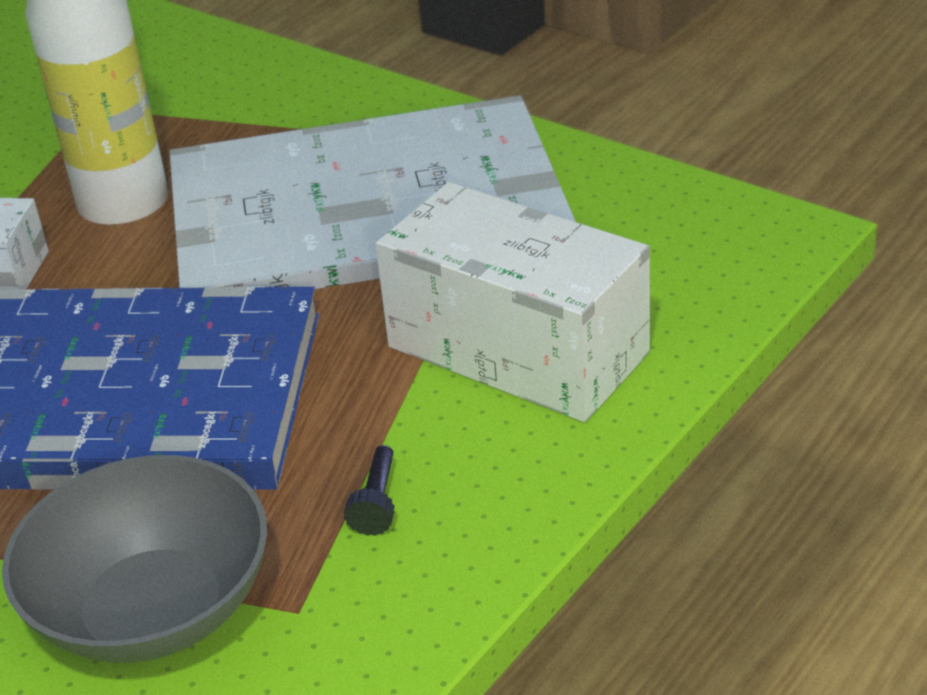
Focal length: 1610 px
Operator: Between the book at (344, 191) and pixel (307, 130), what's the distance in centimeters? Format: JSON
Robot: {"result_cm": 8.2}
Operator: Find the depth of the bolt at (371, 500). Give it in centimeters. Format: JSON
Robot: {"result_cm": 77.9}
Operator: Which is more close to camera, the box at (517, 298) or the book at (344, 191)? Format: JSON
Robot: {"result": "box"}
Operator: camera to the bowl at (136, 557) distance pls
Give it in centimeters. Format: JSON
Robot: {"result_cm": 78.4}
